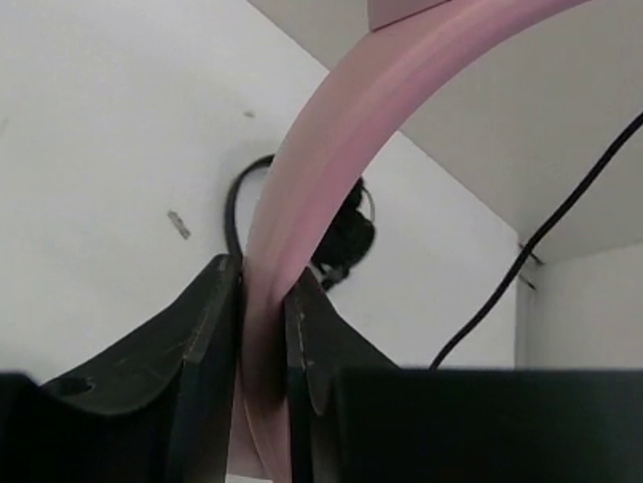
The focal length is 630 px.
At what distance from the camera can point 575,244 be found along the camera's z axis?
101.8 cm

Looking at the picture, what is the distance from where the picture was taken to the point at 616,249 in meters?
0.996

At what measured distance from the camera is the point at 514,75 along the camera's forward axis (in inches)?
29.35

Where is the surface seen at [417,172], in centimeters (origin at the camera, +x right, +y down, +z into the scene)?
(13.2, -9.6, 87.4)

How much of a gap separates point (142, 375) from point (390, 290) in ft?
2.278

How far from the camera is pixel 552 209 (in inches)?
37.55

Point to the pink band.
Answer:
(318,168)

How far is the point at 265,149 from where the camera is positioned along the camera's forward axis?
0.686 meters

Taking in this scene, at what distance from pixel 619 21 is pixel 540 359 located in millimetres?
541

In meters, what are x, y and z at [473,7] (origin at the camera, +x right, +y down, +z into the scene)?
(0.025, -0.039, 0.104)

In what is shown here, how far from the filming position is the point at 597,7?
64.3 cm

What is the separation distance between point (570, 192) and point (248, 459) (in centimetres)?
86.2

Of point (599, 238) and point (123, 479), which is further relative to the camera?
point (599, 238)

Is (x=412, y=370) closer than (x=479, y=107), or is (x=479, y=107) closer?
(x=412, y=370)

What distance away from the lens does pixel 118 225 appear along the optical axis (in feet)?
1.768

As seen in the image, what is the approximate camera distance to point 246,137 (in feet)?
2.196

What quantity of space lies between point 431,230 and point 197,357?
790mm

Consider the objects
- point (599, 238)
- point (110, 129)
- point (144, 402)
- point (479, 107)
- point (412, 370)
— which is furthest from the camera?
point (599, 238)
